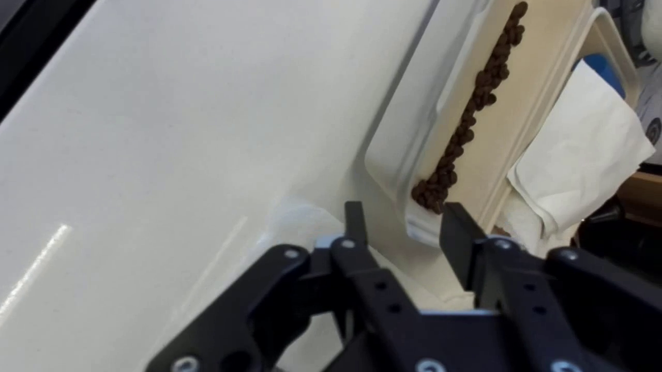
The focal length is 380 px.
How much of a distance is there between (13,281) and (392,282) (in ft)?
0.57

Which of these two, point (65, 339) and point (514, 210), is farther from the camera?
point (514, 210)

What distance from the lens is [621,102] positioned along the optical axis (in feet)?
1.05

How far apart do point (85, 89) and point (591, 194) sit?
36.6 centimetres

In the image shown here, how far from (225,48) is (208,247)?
107 millimetres

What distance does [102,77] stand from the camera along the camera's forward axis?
0.17m

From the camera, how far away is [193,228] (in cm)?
20.6

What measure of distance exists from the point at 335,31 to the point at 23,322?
0.22 m

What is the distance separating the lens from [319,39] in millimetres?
216

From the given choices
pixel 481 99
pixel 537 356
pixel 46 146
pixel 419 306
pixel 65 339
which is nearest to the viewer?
pixel 537 356

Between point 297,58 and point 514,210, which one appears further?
point 514,210

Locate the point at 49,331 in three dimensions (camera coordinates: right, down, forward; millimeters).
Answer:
(-136, 70, 183)

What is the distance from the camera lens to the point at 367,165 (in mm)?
218

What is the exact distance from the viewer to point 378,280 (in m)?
0.10

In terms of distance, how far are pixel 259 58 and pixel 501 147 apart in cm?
19.4

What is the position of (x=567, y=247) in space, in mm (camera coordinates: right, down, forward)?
(77, 20, 124)

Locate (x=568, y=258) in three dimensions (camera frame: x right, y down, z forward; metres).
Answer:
(0.072, 0.022, 0.116)

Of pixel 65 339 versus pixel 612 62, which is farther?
pixel 612 62

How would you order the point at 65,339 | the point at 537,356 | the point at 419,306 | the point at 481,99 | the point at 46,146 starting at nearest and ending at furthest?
the point at 537,356 < the point at 46,146 < the point at 65,339 < the point at 481,99 < the point at 419,306

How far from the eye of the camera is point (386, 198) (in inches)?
10.91

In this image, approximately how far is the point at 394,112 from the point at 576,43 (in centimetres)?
19.2

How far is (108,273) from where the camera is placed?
190mm

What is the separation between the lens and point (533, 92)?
0.29 metres
